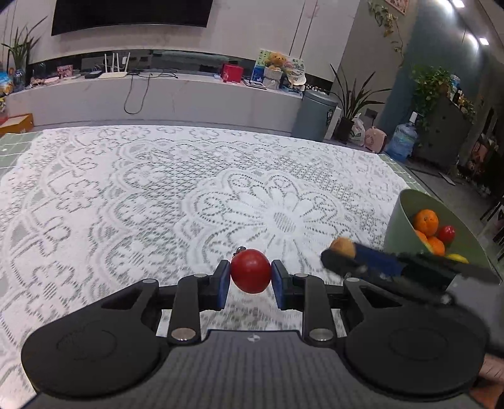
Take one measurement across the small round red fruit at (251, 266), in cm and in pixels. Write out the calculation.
Actual size ≈ 2.9 cm
Opposite edges: (251, 249), (251, 294)
Size in the image = 294 - 249 = 45 px
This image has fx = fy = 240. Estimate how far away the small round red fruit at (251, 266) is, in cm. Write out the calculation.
Distance from the camera = focal length · actual size / size in the image = 240 · 2.9 / 45 = 15.5 cm
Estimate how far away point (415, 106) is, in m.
2.034
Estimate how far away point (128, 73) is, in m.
1.269
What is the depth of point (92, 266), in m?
0.181
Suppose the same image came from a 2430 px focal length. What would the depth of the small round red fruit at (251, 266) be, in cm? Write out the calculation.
Distance from the camera = focal length · actual size / size in the image = 2430 · 2.9 / 45 = 156.6 cm
